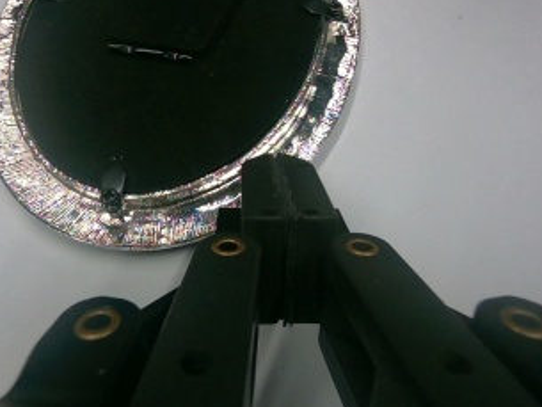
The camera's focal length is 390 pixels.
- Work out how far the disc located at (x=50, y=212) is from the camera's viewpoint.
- 10.4 cm
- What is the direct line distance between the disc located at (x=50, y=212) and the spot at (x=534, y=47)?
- 17.7 cm
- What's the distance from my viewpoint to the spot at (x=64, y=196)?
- 10.6 cm
